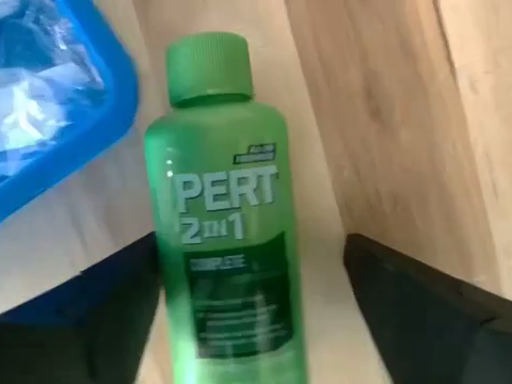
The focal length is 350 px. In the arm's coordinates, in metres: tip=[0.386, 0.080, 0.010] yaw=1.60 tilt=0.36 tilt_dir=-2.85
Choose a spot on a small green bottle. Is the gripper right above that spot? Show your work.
Small green bottle: at (224, 235)
Going straight down, the gripper lands at: (258, 255)
Error right in the picture ≈ -0.007 m
Error up in the picture ≈ 0.010 m
Picture right, in the arm's axes = (cos(yaw), sin(yaw)) = (cos(1.60), sin(1.60)) = (-0.029, 1.000)
Picture up, in the arm's axes = (-sin(yaw), cos(yaw)) = (-1.000, -0.029)
Move = error right · picture right + error up · picture up = -0.007 · (-0.029, 1.000) + 0.010 · (-1.000, -0.029) = (-0.010, -0.007) m
Target = tip + move = (0.386, 0.080) + (-0.010, -0.007) = (0.376, 0.073) m
Distance to move = √((-0.010)² + (-0.007)²) = 0.012 m
Lined up (within 0.02 m)? 0.012 < 0.02, so yes
